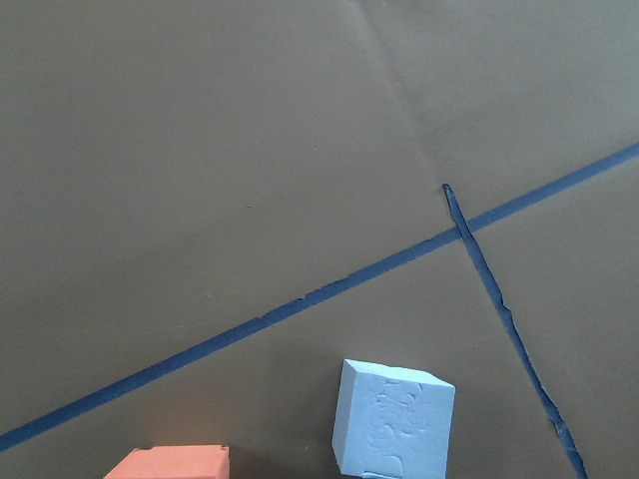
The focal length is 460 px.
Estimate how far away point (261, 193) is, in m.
0.343
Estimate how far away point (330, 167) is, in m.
0.351
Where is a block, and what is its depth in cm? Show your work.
Pixel: (163, 461)
Opposite edges: (121, 462), (229, 462)
Size in pixels = 229 - 121 = 108 px
True size ≈ 6.5 cm
Distance from the camera = focal length * true size / size in pixels = 460 * 6.5 / 108 = 27.7 cm
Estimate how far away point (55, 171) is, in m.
0.330
